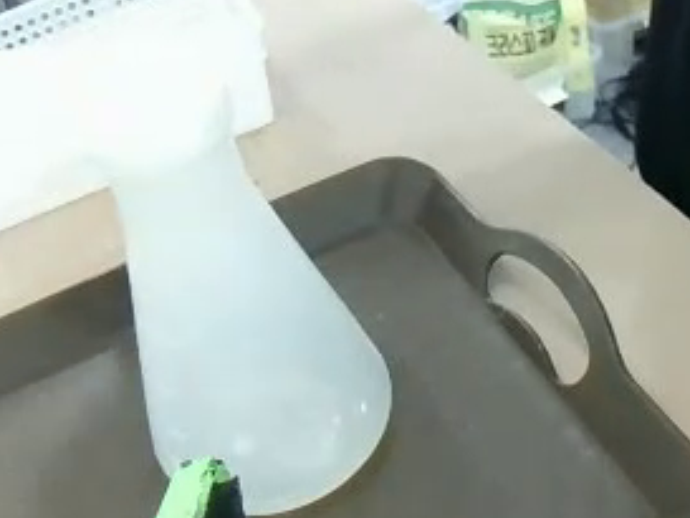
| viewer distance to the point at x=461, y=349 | 411mm. |
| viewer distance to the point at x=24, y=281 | 537mm. |
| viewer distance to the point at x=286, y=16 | 740mm. |
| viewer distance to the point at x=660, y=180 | 521mm. |
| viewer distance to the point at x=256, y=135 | 600mm. |
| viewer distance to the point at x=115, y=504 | 389mm. |
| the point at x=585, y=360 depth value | 380mm. |
